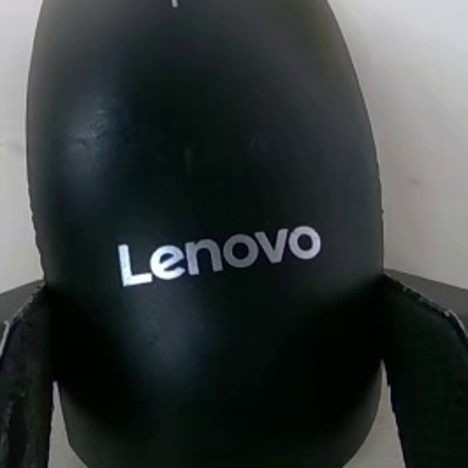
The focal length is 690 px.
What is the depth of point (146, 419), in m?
0.086
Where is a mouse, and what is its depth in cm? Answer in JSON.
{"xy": [203, 150], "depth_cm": 9.0}
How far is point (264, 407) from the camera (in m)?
0.084
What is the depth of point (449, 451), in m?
0.072
